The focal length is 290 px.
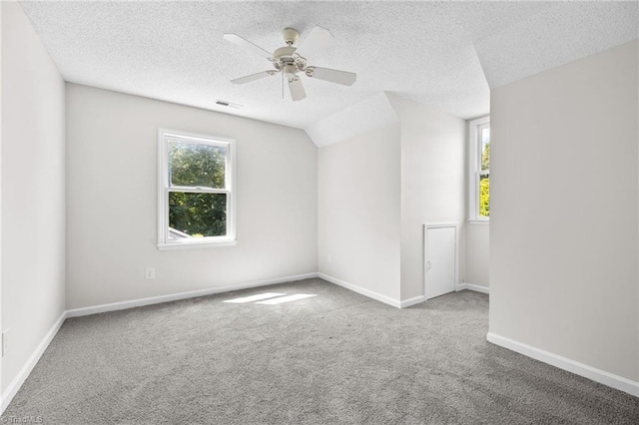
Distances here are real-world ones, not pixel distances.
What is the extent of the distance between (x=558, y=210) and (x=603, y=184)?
0.28 m

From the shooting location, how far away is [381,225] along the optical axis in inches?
143

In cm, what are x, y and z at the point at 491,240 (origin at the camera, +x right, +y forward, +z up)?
(146, 248, -24)

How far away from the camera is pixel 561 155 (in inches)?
80.2

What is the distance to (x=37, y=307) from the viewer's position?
218cm

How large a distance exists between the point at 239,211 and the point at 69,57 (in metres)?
2.27

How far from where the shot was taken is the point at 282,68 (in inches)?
83.6

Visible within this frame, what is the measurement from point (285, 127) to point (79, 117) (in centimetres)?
245

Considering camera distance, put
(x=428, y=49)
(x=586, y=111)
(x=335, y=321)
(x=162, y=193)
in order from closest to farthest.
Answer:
(x=586, y=111) < (x=428, y=49) < (x=335, y=321) < (x=162, y=193)

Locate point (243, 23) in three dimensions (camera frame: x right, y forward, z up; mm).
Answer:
(-524, 2002, 1299)

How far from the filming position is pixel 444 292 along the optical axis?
151 inches

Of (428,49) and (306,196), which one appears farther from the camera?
(306,196)

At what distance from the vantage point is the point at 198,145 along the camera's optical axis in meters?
3.81

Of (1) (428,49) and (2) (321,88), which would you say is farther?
(2) (321,88)

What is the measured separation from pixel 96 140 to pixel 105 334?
199 centimetres

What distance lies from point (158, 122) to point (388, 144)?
277 centimetres

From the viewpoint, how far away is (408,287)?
3449 millimetres

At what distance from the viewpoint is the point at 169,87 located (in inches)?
120

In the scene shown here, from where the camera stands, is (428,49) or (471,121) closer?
(428,49)

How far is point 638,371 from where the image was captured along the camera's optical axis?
1741 millimetres

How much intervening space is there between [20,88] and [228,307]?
254cm

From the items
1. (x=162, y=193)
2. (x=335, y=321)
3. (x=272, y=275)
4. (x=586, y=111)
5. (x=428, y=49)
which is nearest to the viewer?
(x=586, y=111)

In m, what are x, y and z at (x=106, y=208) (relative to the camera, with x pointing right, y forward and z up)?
(-2.32, 3.17, 0.05)
